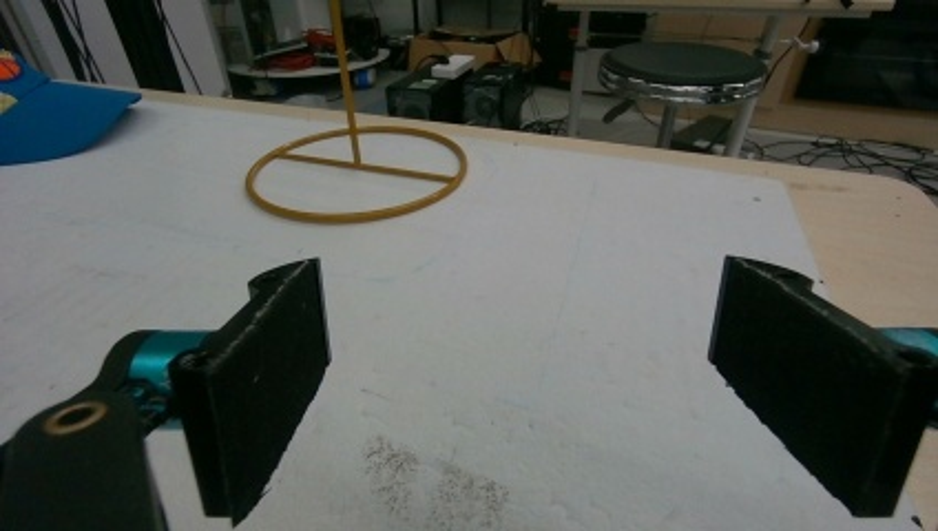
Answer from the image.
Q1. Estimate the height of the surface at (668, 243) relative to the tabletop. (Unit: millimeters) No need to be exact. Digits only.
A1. 0

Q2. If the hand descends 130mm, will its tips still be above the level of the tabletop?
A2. No.

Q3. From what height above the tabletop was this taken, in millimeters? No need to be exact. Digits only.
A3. 146

